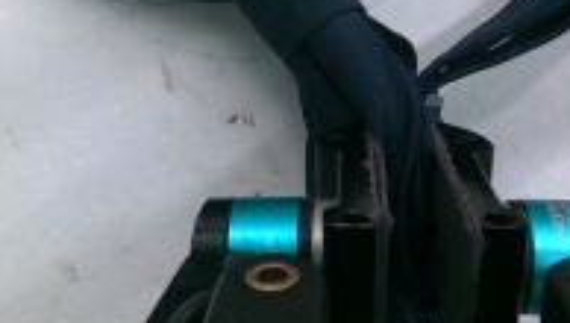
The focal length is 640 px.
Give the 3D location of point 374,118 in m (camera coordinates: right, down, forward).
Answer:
(0.012, -0.006, 0.086)

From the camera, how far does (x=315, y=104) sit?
0.09 metres

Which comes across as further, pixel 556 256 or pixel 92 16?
pixel 92 16

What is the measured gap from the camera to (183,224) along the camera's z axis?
0.398ft

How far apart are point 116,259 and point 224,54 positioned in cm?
4.4

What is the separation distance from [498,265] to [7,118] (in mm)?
94

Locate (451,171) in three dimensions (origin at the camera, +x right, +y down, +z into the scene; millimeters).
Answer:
(22, 1, 83)

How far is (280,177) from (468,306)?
0.05 metres

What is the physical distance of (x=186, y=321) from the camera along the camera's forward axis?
0.07 m

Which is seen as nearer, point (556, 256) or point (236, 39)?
point (556, 256)

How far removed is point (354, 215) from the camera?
0.251 feet

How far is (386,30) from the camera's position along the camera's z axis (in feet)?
0.31

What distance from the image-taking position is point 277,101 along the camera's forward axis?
0.12 meters

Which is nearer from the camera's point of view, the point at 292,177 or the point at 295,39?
the point at 295,39

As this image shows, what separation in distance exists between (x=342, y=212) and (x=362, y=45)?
0.02 meters

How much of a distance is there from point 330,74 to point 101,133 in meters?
0.05

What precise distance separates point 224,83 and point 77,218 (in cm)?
3.7

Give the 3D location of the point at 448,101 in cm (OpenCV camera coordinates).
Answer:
(3.1, -1.1, 11.8)

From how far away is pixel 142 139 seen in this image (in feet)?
0.40

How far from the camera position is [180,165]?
0.12 metres

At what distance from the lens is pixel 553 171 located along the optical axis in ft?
0.39
